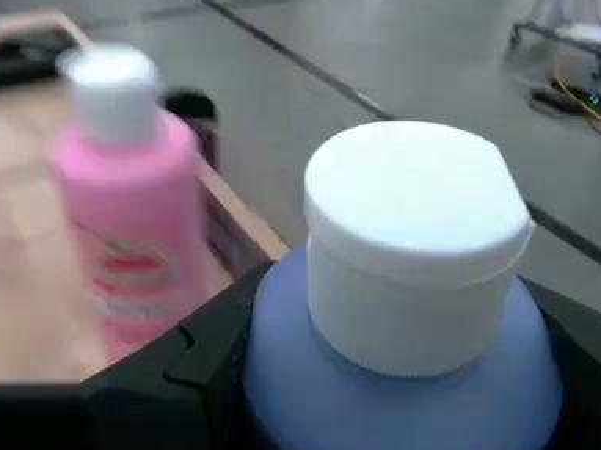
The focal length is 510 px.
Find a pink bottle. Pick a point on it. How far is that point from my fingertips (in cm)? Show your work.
Where the fingertips would meet: at (380, 284), depth: about 10.9 cm
Pink bottle: at (123, 151), depth: about 16.6 cm
Ahead = object depth - fingertip depth = 16.6 - 10.9 = 5.7 cm
Right of the fingertips: about -7.8 cm
Down from the fingertips: about -3.4 cm
Total distance = sqrt(ahead^2 + right^2 + down^2) = sqrt(5.7^2 + (-7.8)^2 + (-3.4)^2) = 10.2 cm
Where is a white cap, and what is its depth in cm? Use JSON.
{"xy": [419, 225], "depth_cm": 5.9}
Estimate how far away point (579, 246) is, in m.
1.650
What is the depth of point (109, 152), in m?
0.165
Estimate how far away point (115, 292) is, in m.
0.190
